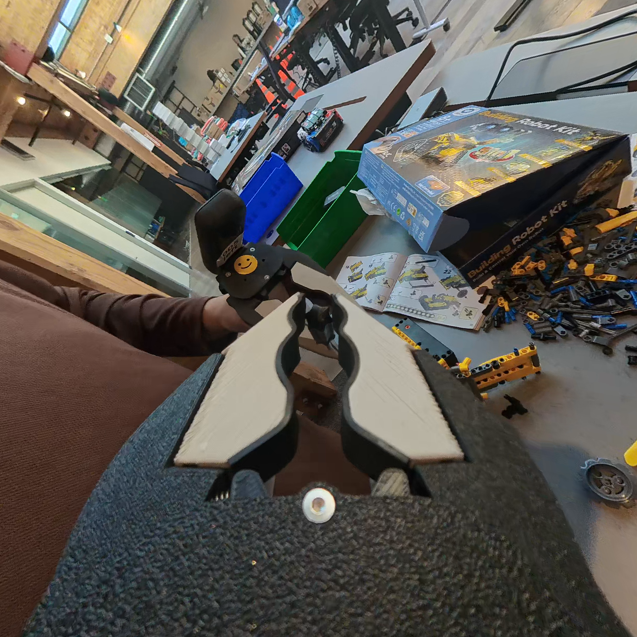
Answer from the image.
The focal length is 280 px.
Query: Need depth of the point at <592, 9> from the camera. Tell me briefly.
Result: 1.41 m from the camera.
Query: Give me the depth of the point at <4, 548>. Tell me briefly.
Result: Close to 0.15 m.
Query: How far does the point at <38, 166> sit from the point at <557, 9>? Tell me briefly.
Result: Just about 6.55 m.
